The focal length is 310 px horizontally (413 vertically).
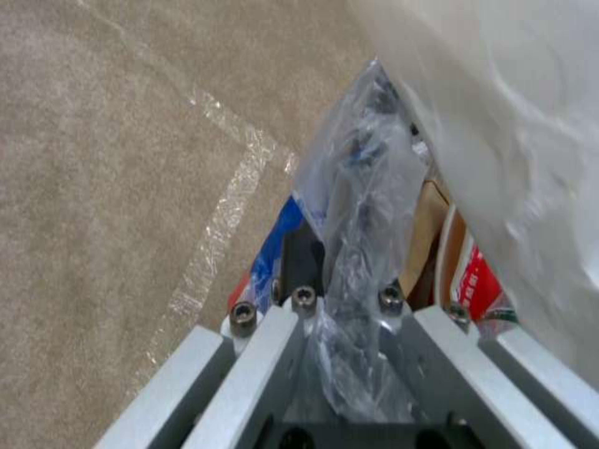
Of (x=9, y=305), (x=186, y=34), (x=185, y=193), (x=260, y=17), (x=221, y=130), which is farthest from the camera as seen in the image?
(x=260, y=17)

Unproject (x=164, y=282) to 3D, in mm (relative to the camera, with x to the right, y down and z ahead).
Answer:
(-188, 65, 426)

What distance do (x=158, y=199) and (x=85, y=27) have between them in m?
0.31

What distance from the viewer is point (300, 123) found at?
64.0 cm

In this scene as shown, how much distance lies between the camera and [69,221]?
0.42 metres

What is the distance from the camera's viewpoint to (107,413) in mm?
347

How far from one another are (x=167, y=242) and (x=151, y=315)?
0.281 feet

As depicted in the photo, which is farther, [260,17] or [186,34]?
[260,17]

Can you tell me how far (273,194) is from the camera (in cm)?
54.4

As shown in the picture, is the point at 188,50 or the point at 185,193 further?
the point at 188,50

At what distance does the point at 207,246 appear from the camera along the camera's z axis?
0.47 metres

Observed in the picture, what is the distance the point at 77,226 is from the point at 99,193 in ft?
0.16

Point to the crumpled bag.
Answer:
(365, 206)

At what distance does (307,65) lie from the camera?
2.383 ft

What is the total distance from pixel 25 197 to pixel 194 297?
25.1cm

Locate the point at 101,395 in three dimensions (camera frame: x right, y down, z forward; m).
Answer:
(-0.231, 0.154, 0.352)

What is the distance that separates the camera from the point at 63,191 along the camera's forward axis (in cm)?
43.1

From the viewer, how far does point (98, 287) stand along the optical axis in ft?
1.30
